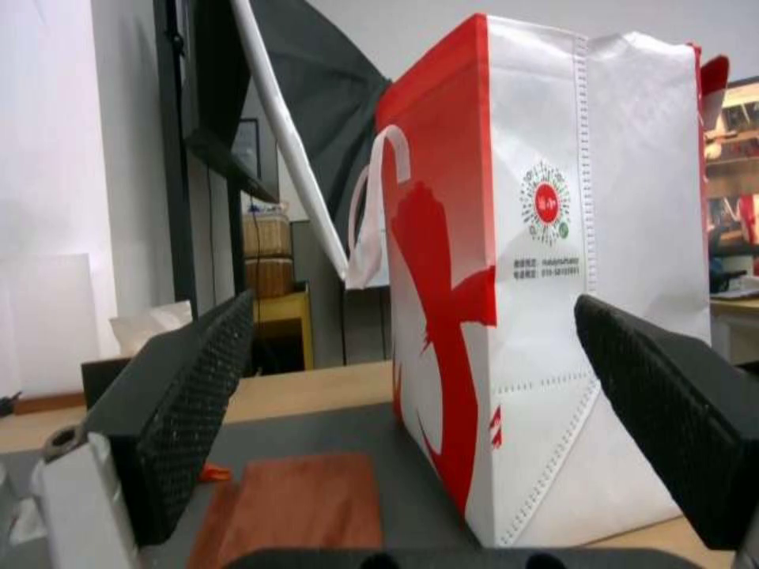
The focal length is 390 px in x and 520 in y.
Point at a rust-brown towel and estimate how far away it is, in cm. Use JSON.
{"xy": [304, 500], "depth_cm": 33.3}
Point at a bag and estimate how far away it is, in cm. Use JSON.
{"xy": [538, 180], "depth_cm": 26.6}
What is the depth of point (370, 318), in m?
2.90
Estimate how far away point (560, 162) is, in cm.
27.1
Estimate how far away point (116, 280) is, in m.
0.83
